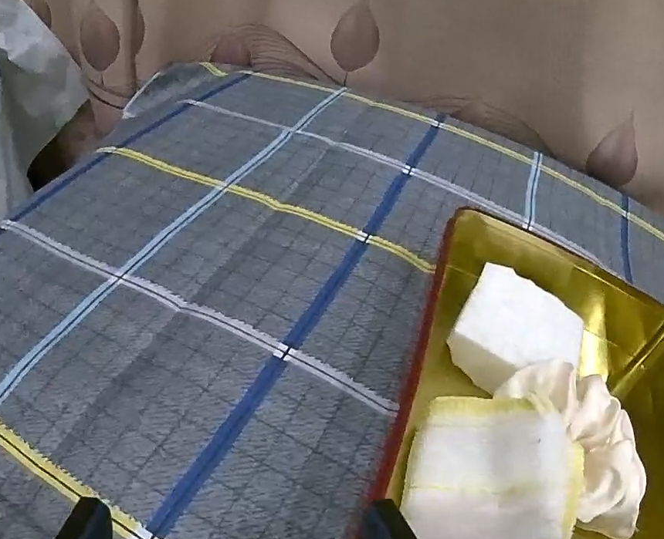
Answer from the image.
Input: Depth reading at the spot at pixel x=393, y=132?
A. 11.6 cm
B. 42.2 cm
C. 6.1 cm
D. 22.1 cm
Output: B
Input: Estimate how far from the lens the spot at pixel x=30, y=419 is.
A. 10.1 cm
B. 16.8 cm
C. 6.1 cm
D. 28.0 cm
Output: B
Input: how far the spot at pixel x=443, y=435 from the spot at pixel x=280, y=124
A. 55.0 cm
B. 98.2 cm
C. 175.2 cm
D. 30.8 cm
Output: D
Input: Find the depth of the spot at pixel x=443, y=435.
A. 9.5 cm
B. 17.3 cm
Output: B
Input: Depth reading at the spot at pixel x=150, y=385?
A. 92.2 cm
B. 54.9 cm
C. 32.7 cm
D. 19.4 cm
Output: D
Input: Could you estimate how far the spot at pixel x=280, y=124 is from the camera?
A. 40.1 cm
B. 76.1 cm
C. 21.1 cm
Output: A
Input: What's the range from the camera to the spot at pixel x=272, y=140?
A. 37.7 cm
B. 67.2 cm
Output: A
Input: Depth to the spot at pixel x=15, y=99, please.
A. 39.2 cm
B. 60.2 cm
Output: B
